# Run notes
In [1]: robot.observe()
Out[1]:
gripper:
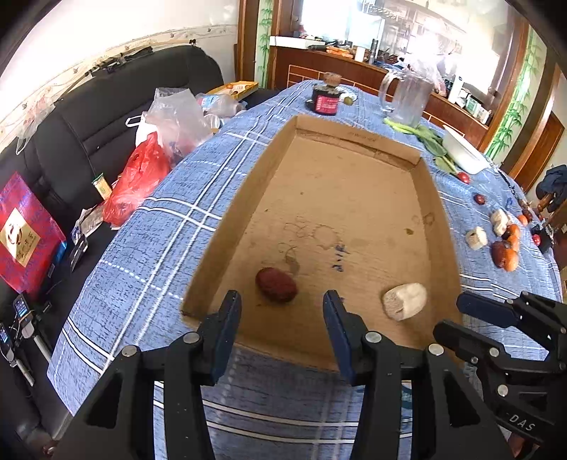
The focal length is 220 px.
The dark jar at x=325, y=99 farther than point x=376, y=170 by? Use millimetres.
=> 76 millimetres
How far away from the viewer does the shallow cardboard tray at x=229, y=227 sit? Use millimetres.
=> 167 millimetres
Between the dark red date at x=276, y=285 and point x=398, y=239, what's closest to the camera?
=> The dark red date at x=276, y=285
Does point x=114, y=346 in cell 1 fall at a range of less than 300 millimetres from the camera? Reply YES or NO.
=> YES
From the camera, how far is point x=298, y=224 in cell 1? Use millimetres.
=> 204 millimetres
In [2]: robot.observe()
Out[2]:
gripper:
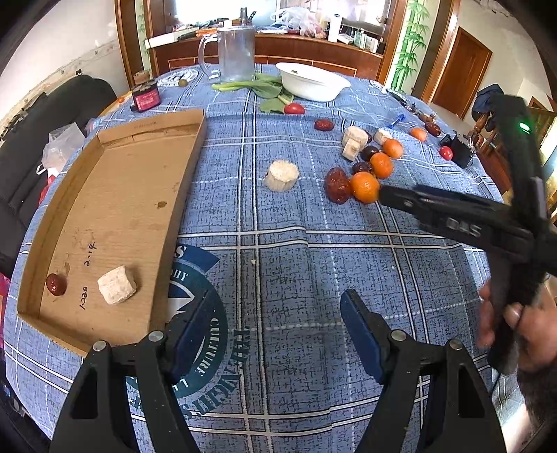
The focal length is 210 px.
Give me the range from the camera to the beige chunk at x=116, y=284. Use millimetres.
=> 131 millimetres
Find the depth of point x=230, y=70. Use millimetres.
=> 347 millimetres
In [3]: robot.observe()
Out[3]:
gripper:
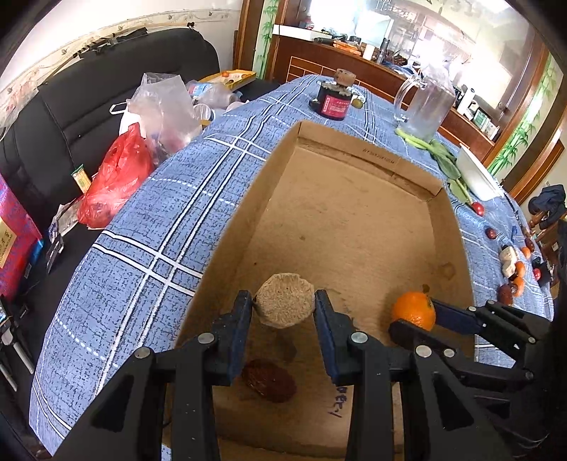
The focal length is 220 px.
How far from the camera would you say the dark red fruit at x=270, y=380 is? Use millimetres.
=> 102 millimetres
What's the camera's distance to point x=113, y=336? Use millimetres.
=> 98 millimetres
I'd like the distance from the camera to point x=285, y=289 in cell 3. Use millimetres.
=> 110 millimetres
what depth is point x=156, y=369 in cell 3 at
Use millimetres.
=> 60 millimetres
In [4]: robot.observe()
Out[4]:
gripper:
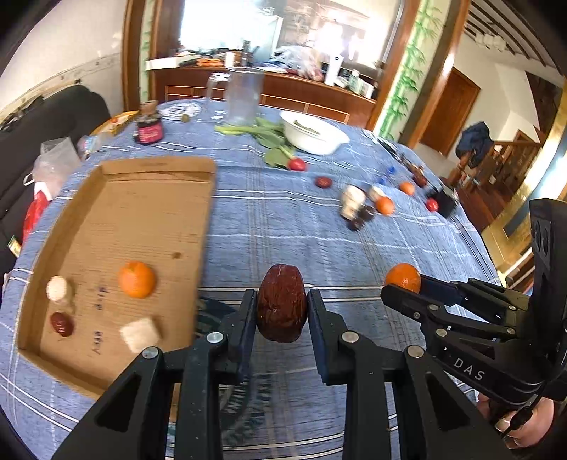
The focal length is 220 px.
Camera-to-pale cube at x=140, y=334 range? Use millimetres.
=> 135 millimetres
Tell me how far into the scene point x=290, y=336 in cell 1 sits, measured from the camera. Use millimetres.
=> 144 millimetres
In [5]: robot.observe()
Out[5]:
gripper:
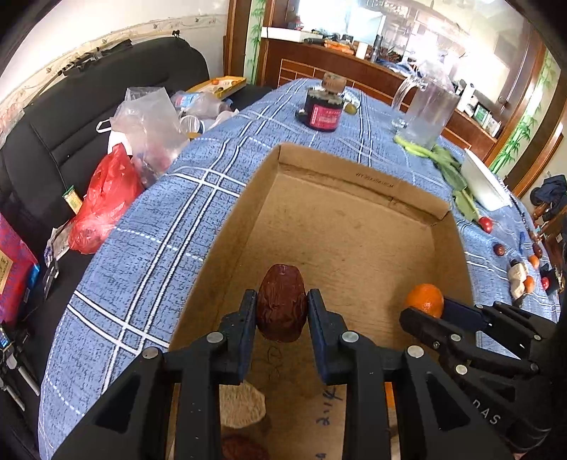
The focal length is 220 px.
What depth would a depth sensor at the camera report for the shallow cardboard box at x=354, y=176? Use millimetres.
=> 202 millimetres
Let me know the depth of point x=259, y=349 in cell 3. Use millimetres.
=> 124 millimetres
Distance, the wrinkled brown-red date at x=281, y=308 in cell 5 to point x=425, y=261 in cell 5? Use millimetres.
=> 171 millimetres
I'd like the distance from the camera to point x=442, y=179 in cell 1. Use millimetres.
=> 300 millimetres
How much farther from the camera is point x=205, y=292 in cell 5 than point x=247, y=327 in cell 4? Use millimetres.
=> 33 millimetres
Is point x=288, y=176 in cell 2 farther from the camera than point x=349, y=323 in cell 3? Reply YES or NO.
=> YES
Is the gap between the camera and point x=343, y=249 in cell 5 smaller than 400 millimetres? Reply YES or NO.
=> YES
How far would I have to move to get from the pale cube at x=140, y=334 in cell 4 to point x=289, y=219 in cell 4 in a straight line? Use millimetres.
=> 220 millimetres
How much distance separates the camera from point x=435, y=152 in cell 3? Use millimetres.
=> 334 millimetres
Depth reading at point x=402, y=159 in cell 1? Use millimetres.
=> 282 millimetres
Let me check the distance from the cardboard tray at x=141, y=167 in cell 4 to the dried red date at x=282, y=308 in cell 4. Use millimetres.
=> 302 millimetres
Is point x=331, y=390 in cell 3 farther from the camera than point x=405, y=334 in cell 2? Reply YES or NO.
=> YES
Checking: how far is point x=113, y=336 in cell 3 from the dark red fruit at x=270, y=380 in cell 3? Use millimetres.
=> 104 millimetres
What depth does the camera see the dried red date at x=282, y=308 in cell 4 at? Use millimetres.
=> 101 millimetres
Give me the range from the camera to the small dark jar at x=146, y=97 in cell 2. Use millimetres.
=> 304 millimetres
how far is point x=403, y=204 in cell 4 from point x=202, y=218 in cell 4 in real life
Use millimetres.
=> 363 millimetres
